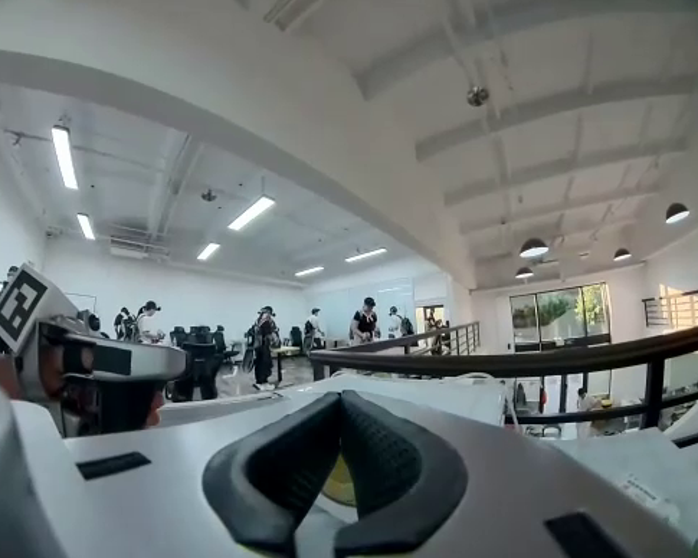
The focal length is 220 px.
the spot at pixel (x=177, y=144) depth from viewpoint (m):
2.15
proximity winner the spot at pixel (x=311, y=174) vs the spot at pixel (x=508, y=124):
spot at pixel (x=311, y=174)
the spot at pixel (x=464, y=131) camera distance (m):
2.61
